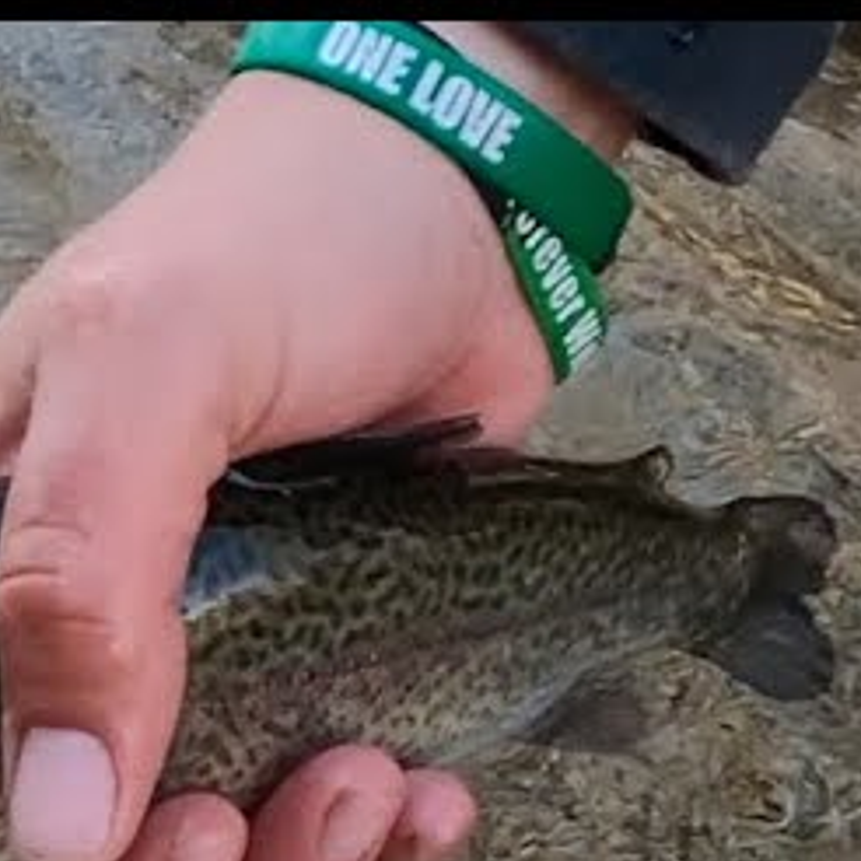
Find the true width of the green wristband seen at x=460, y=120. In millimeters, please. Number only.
13

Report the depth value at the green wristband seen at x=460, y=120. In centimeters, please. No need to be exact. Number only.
61

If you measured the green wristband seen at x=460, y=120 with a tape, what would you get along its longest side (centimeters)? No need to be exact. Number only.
6

